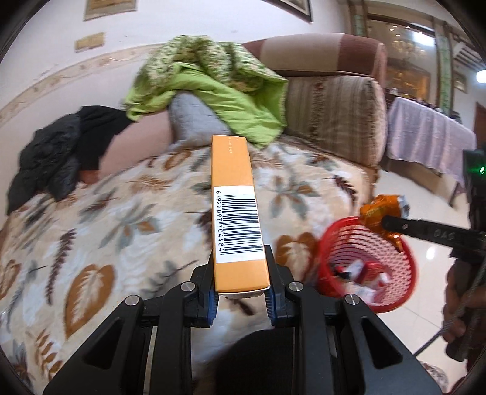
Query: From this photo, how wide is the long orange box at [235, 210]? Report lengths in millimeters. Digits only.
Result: 23
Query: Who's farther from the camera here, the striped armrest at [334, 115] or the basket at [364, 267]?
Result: striped armrest
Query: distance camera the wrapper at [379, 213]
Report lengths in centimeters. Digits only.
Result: 18.6
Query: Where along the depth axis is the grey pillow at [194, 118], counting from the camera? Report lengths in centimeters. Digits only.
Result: 68.8
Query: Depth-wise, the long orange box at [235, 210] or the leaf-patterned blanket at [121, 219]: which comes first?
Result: long orange box
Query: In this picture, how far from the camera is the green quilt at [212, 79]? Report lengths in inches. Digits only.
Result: 28.5
